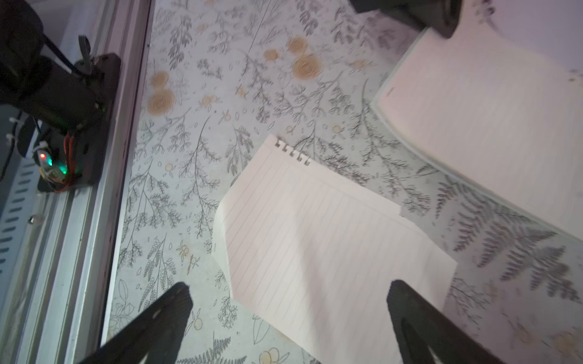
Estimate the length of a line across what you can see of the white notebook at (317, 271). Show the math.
Physical span ≈ 14.8 cm
Opposite edges: (277, 328), (374, 194)
Apparent span = sqrt((374 - 277)^2 + (328 - 194)^2) = 165 px
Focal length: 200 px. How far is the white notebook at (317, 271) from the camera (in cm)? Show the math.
Depth = focal length * physical span / apparent span = 200 * 14.8 / 165 = 17.9 cm
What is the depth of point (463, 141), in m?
0.191
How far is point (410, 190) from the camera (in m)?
0.204
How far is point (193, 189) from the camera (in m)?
0.231
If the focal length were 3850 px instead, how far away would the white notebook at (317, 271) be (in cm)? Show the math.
Depth = focal length * physical span / apparent span = 3850 * 14.8 / 165 = 345.3 cm
